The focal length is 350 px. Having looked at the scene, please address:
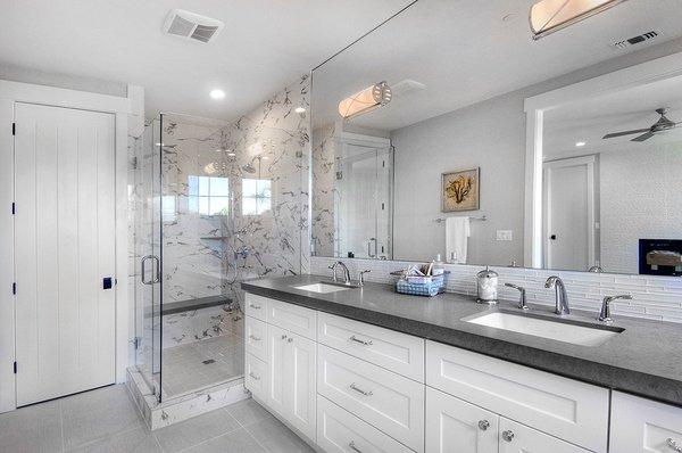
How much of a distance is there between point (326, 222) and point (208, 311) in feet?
6.36

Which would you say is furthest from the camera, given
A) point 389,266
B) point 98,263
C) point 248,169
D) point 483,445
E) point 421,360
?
point 248,169

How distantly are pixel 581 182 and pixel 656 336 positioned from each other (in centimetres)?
65

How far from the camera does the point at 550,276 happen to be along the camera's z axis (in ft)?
5.08

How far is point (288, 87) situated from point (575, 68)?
2.29 metres

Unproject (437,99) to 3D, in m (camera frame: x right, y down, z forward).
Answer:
(0.56, -0.74, 2.04)

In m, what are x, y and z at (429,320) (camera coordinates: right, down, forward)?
(0.33, 0.35, 1.33)

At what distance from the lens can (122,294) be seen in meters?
3.04

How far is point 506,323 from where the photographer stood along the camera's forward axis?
4.95 ft

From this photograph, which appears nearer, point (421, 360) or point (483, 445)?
point (483, 445)

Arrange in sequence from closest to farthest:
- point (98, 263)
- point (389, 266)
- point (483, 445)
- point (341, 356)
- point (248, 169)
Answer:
point (483, 445) < point (341, 356) < point (389, 266) < point (98, 263) < point (248, 169)

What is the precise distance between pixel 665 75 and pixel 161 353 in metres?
3.24

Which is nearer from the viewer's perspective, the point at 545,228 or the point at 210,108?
the point at 545,228

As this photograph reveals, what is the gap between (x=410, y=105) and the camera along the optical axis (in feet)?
7.16

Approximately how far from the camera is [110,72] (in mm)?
2832

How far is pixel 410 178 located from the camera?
7.04 ft

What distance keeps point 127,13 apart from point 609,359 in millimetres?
2777

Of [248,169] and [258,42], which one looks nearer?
[258,42]

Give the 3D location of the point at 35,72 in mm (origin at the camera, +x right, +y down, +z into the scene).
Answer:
(-2396, -1209, 2762)

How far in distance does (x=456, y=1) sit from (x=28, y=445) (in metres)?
3.57

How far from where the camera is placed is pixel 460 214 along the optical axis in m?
1.89

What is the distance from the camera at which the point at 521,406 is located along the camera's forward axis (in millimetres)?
1068

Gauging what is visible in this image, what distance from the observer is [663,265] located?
1.30 m
